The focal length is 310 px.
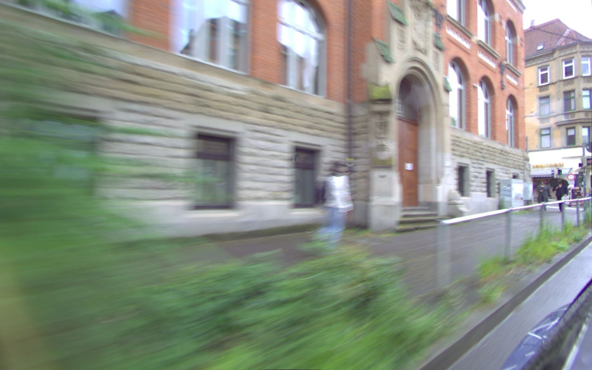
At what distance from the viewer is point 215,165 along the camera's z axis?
23.6 feet

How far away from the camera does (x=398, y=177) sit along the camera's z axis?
929 centimetres

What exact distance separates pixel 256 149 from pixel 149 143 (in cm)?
245

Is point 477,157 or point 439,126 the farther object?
point 477,157

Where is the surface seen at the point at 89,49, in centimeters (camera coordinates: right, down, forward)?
(-112, -70, 169)

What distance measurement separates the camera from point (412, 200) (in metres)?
11.1

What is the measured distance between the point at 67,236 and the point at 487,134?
16853mm

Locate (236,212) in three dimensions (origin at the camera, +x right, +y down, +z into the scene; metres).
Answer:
(-1.28, 0.70, 7.08)

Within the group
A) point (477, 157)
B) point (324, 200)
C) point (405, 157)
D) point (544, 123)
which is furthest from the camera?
point (544, 123)

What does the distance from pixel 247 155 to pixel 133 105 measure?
2.56m

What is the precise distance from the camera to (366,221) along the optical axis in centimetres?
897

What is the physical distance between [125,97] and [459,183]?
41.0 feet

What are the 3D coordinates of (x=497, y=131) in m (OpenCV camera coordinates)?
(10.26, -2.41, 15.31)

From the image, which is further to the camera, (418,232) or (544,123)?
(544,123)

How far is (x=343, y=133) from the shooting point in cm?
942

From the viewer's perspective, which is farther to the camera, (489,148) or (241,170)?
(489,148)

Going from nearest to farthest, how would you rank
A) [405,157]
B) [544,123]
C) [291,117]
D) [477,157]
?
1. [291,117]
2. [405,157]
3. [477,157]
4. [544,123]

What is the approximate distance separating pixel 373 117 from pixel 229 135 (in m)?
4.17

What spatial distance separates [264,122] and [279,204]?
6.60 ft

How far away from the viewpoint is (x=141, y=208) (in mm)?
5793

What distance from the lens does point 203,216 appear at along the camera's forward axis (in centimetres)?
655

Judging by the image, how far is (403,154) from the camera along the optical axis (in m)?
10.8

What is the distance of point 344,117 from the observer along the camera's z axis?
9.47m
